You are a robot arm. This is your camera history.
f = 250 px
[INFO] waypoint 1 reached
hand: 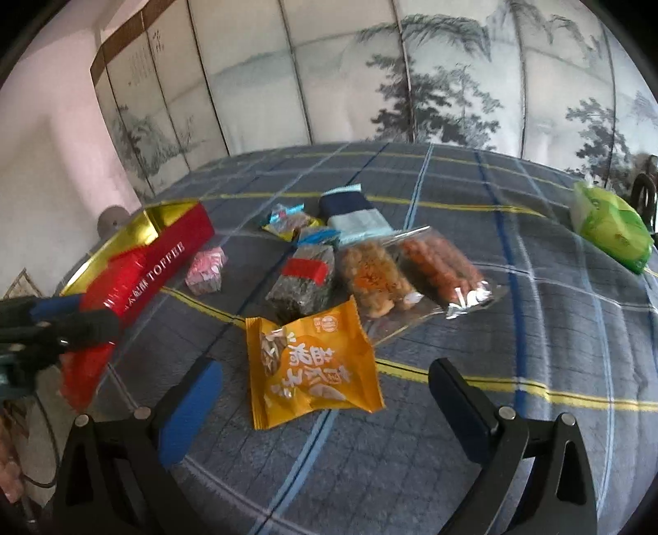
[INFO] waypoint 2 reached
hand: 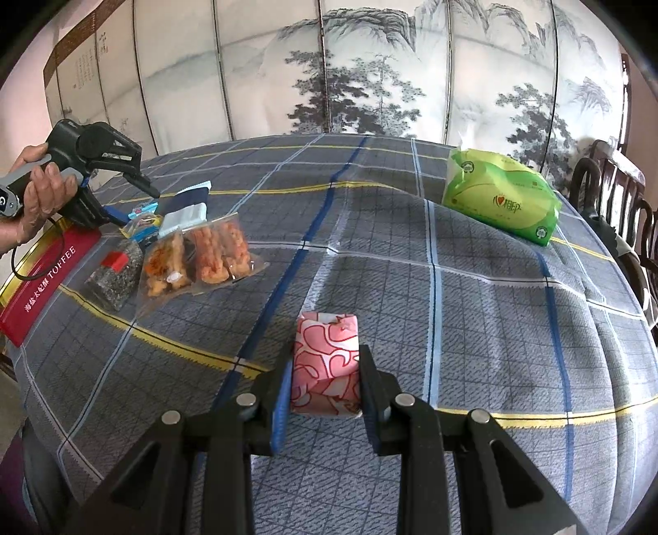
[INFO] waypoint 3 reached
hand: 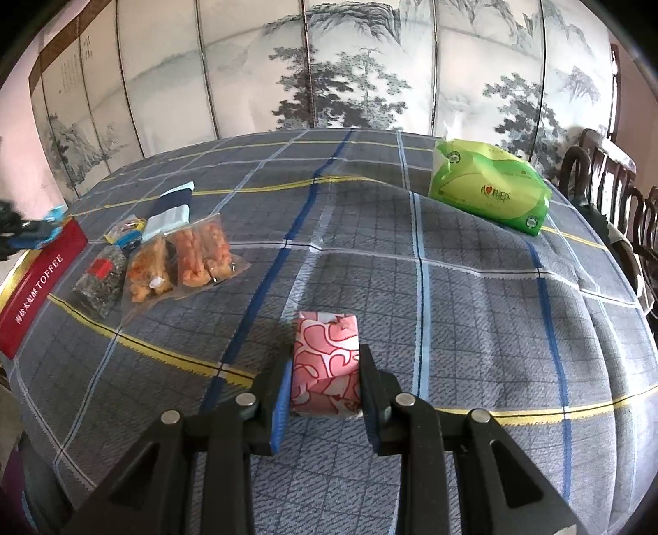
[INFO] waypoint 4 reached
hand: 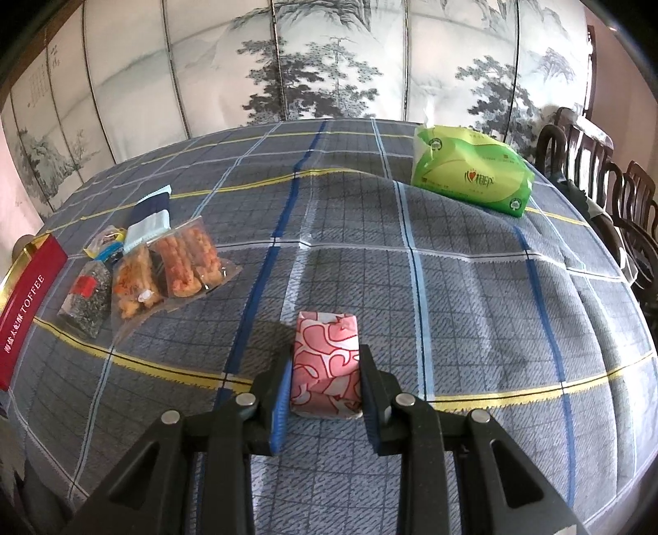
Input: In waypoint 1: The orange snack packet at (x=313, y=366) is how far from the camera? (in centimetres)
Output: 13.1 cm
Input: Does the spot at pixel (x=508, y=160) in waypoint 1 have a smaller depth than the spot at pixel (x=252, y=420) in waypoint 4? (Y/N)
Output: N
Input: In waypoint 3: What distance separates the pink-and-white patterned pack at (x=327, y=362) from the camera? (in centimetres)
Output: 10.2 cm
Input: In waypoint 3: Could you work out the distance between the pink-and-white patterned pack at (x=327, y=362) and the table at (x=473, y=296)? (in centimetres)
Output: 11.3 cm
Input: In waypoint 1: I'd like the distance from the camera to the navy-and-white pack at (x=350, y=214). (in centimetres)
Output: 25.3 cm
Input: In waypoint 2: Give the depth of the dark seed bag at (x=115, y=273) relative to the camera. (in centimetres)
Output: 15.7 cm
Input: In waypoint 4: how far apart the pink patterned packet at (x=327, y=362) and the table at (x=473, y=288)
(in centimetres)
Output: 11.7 cm
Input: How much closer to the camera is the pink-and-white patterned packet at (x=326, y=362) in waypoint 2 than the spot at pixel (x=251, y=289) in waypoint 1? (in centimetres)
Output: 11.4 cm
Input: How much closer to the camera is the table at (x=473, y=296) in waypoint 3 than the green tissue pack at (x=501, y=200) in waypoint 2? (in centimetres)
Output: 4.4 cm
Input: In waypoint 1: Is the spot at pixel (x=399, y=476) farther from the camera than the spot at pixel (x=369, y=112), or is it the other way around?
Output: the spot at pixel (x=369, y=112)
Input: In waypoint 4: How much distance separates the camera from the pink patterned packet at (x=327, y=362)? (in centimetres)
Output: 10.3 cm
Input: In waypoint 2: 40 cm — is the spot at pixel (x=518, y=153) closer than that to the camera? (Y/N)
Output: N
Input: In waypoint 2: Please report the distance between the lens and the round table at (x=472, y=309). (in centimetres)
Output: 14.8 cm
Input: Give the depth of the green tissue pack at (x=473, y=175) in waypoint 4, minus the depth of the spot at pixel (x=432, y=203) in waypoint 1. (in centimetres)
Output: -7.9 cm
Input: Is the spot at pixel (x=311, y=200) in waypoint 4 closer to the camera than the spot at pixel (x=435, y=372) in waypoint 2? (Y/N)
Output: N
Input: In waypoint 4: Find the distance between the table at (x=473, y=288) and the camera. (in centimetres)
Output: 15.2 cm
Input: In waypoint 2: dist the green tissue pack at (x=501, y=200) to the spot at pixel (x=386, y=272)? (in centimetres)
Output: 15.2 cm
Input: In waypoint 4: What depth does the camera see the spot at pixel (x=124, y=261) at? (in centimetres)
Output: 17.2 cm
